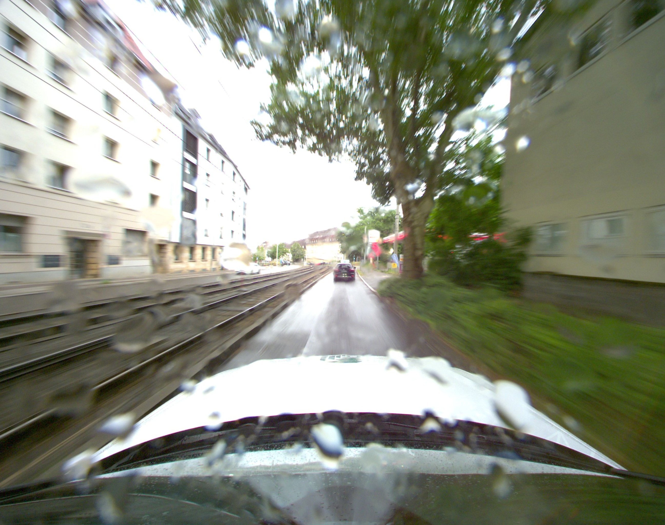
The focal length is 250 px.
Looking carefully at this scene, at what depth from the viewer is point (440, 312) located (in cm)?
517

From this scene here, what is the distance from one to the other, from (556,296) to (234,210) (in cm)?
4113

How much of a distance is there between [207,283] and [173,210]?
43.4 feet

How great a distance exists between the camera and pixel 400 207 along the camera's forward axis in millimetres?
9257

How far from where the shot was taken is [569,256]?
27.1 feet

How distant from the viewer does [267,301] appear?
9.34 metres

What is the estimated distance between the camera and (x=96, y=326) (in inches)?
223

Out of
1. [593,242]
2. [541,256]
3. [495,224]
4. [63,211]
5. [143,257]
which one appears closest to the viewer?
[593,242]

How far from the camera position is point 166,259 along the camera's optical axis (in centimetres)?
2400

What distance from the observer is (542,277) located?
26.1 feet

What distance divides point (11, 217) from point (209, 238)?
19.0 metres

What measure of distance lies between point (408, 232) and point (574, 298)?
4.91 m

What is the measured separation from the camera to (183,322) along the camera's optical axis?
20.6 feet

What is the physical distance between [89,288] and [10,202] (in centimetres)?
525

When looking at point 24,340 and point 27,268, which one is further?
point 27,268

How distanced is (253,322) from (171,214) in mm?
23468

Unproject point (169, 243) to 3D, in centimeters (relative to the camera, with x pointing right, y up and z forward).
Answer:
(-1641, 171, 2437)

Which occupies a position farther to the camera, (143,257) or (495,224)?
(143,257)

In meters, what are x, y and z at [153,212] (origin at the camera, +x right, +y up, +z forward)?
(-16.16, 4.19, 21.94)

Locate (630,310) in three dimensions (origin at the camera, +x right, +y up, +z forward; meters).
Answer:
(6.53, -1.08, 5.53)

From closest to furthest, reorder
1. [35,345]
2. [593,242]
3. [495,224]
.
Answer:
[35,345]
[593,242]
[495,224]

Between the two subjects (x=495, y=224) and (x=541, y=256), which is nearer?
(x=541, y=256)

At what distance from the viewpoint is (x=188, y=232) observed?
27.1m
